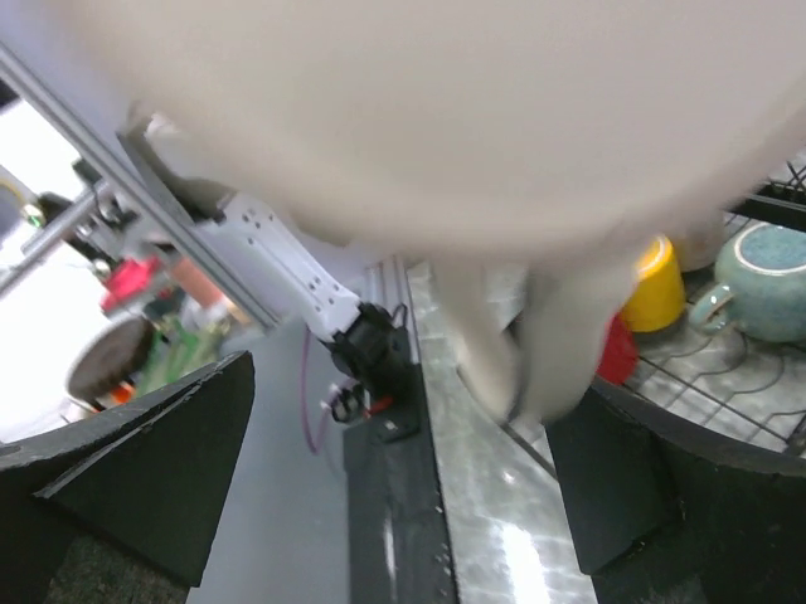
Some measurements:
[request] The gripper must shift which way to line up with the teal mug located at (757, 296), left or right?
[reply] Right
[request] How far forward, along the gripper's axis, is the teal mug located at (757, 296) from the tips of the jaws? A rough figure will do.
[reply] 0.21 metres
